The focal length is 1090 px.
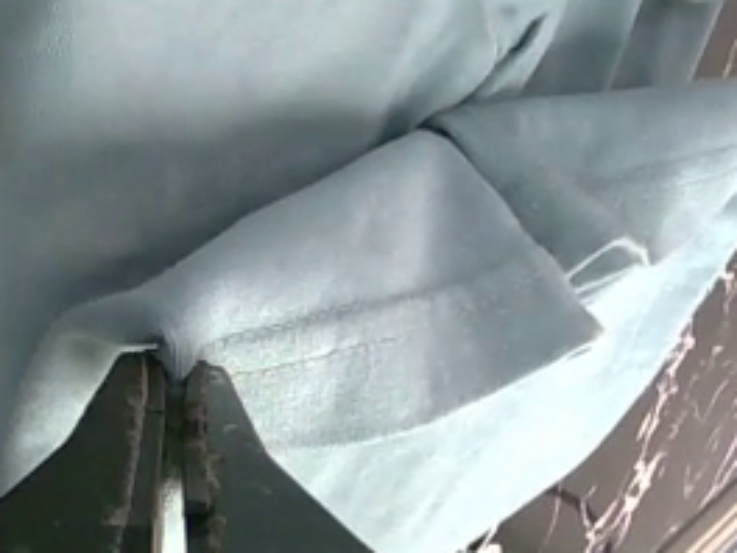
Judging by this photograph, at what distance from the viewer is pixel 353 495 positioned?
21.8cm

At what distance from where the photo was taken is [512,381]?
19.5cm

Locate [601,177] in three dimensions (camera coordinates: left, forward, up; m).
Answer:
(-0.048, 0.242, 0.021)

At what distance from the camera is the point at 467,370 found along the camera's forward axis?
0.191 meters

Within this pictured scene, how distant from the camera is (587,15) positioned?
0.261 m

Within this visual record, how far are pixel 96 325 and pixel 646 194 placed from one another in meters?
0.137

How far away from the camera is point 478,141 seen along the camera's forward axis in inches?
9.01

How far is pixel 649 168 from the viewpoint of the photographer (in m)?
0.249

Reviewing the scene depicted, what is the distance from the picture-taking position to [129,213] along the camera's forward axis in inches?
7.05

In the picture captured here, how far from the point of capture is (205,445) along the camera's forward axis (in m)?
0.104

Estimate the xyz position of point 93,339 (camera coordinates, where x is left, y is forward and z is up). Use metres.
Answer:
(0.040, 0.155, -0.009)

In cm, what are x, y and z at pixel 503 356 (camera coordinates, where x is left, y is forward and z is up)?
(-2.2, 19.4, -1.4)

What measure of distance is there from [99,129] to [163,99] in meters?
0.013

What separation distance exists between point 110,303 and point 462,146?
9.6 cm

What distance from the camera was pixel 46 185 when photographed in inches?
6.56

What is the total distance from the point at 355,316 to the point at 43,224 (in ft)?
0.173
